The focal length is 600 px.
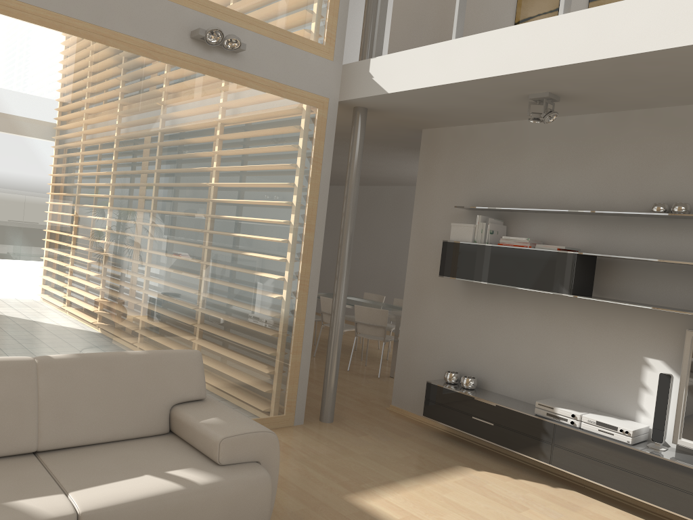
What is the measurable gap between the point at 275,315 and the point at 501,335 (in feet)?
6.07

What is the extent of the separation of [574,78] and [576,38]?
0.33 m

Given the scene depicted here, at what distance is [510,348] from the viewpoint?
485 cm

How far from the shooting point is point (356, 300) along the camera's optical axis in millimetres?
8519

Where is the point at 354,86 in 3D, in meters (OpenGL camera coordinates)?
(0.07, 1.39, -4.80)

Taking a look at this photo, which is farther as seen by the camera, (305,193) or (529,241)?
(305,193)

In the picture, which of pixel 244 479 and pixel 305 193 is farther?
pixel 305 193

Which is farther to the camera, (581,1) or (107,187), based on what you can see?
(581,1)

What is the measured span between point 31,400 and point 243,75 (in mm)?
2623

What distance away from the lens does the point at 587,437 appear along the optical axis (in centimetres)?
402

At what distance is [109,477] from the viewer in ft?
8.59

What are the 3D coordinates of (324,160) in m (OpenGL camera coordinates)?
(-0.18, 0.82, -4.91)

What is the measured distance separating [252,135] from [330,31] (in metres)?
1.14

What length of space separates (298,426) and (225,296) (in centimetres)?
132

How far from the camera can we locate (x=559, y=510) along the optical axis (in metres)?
3.83

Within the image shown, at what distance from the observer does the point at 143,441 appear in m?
3.07

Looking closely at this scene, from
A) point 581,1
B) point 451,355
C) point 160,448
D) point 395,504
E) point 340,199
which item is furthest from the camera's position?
point 340,199

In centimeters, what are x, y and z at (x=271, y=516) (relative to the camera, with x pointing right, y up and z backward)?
(-41, -142, -333)

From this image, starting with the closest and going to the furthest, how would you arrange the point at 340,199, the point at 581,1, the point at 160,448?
the point at 160,448 < the point at 581,1 < the point at 340,199

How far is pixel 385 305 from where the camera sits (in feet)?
26.9

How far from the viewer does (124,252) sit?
390 cm

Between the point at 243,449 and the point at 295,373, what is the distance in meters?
1.98

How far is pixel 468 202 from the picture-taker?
207 inches
